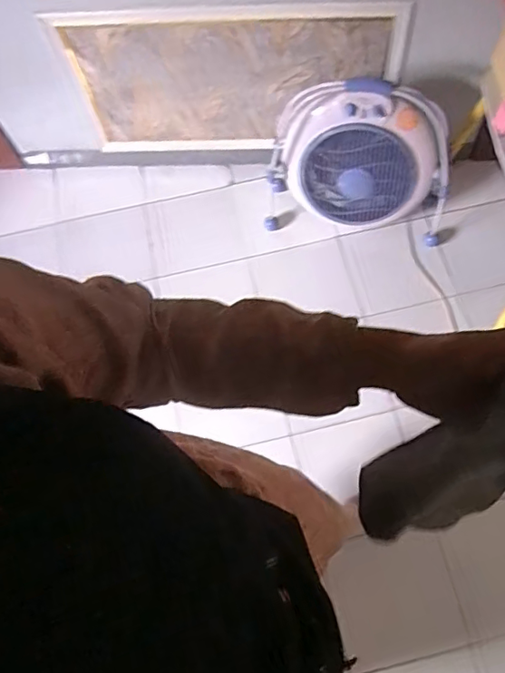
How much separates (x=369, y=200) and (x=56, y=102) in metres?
1.094

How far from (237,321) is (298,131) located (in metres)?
1.284

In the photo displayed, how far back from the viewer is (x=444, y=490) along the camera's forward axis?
34.5 centimetres

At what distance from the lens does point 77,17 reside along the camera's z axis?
155.4 centimetres

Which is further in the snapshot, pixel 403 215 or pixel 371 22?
pixel 403 215

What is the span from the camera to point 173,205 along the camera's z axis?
6.451 ft

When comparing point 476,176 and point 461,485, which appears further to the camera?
point 476,176

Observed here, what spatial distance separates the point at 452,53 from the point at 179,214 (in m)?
1.018

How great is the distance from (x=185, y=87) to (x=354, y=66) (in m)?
0.537

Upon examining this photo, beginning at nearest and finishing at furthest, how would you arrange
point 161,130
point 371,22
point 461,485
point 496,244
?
point 461,485, point 371,22, point 496,244, point 161,130

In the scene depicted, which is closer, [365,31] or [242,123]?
[365,31]

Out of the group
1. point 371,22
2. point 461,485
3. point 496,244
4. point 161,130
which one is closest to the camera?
point 461,485

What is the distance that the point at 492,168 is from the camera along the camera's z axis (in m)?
1.782

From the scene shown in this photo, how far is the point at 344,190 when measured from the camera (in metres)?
1.647

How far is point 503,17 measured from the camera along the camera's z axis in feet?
4.481

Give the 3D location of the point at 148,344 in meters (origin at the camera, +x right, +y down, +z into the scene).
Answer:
(-0.077, 0.007, 0.407)

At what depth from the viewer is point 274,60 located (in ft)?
5.297

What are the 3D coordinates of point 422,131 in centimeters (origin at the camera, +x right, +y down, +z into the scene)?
(46.9, -55.5, 143.3)

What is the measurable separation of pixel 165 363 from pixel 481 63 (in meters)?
1.512

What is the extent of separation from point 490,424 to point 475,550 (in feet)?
2.200

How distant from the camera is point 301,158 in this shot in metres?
1.603

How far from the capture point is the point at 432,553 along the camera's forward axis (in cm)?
89.2

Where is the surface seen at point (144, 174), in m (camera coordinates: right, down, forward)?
(-0.408, -0.622, 2.112)
